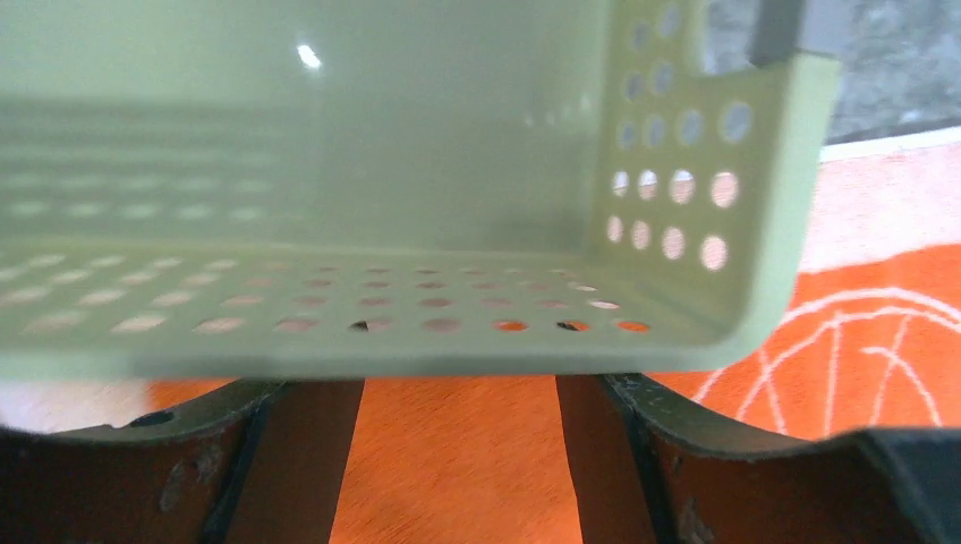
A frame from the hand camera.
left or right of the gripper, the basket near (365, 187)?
Left.
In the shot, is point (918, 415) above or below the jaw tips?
Below.
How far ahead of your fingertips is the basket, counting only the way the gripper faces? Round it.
5cm.
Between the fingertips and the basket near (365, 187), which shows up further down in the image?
The fingertips.
